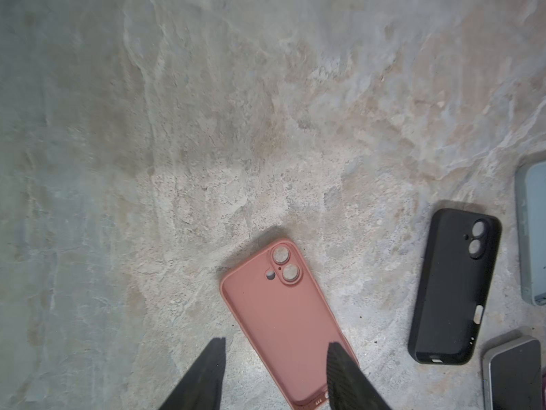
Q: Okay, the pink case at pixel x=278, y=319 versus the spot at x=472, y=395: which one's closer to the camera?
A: The pink case at pixel x=278, y=319
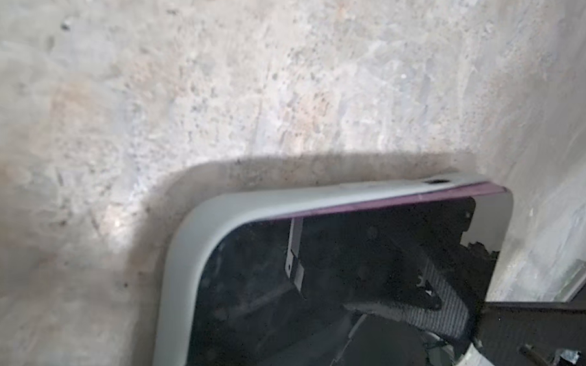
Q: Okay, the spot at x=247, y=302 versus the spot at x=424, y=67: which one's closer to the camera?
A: The spot at x=247, y=302
